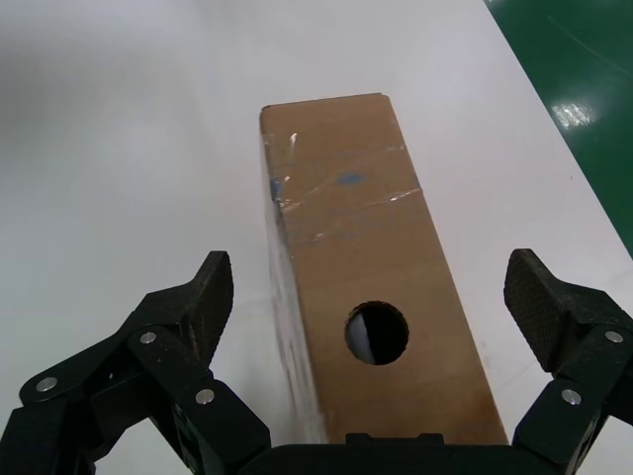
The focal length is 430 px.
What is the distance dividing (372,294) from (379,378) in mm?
25

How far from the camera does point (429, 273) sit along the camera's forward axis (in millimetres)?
135

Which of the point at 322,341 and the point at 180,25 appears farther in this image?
the point at 180,25

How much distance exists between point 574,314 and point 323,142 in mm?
96

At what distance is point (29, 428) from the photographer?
0.254 feet

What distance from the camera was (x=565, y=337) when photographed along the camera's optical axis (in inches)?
4.29

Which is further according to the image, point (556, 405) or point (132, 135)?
point (132, 135)

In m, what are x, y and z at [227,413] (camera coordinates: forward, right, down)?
(0.077, -0.016, 0.031)

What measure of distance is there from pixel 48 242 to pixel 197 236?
0.128 metres

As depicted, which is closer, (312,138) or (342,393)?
(342,393)

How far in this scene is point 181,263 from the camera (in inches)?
15.30

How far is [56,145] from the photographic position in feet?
1.418

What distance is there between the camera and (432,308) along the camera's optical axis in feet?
0.429

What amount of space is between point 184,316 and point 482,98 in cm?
45.4

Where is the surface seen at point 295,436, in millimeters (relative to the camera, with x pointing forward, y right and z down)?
(337, -16, 156)

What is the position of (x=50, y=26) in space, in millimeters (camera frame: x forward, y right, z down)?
(492, -291, -232)

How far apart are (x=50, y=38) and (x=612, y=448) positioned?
0.672 meters

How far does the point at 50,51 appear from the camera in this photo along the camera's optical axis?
47.8cm

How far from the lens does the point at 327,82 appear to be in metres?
0.471

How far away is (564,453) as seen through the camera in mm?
65

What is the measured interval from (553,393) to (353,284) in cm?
6.7

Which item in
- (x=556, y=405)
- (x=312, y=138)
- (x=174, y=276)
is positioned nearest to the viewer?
(x=556, y=405)

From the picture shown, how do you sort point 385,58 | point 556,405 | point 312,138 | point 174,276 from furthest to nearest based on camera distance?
point 385,58
point 174,276
point 312,138
point 556,405
